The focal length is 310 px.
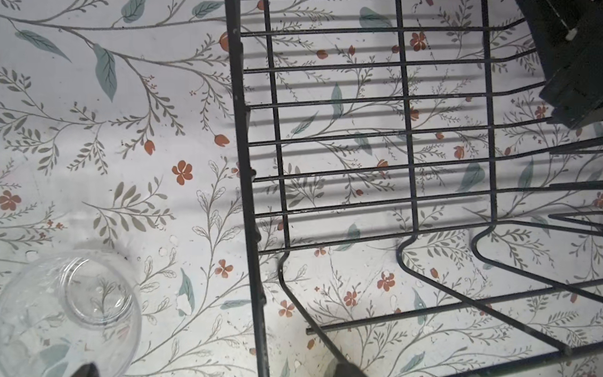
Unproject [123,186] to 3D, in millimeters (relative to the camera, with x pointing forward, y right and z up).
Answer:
(210, -133, 2)

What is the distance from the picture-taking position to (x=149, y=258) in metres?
0.215

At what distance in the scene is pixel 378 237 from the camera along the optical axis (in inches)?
10.17

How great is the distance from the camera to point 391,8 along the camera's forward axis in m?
0.294

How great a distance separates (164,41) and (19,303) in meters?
0.212

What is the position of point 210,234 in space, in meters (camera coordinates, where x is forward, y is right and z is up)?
(0.233, -0.072, -0.034)

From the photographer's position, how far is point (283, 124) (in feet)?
0.841

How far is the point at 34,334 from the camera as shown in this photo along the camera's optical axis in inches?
7.20

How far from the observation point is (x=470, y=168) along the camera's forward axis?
0.316m

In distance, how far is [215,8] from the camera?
240 mm

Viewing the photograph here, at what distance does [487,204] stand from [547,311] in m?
0.112

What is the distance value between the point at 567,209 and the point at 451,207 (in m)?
0.118

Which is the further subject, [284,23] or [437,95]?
[437,95]

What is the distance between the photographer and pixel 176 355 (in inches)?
8.67

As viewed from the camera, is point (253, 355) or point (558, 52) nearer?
point (558, 52)

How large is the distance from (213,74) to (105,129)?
0.300 feet

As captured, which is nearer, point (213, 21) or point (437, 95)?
point (213, 21)

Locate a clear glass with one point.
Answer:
(65, 319)
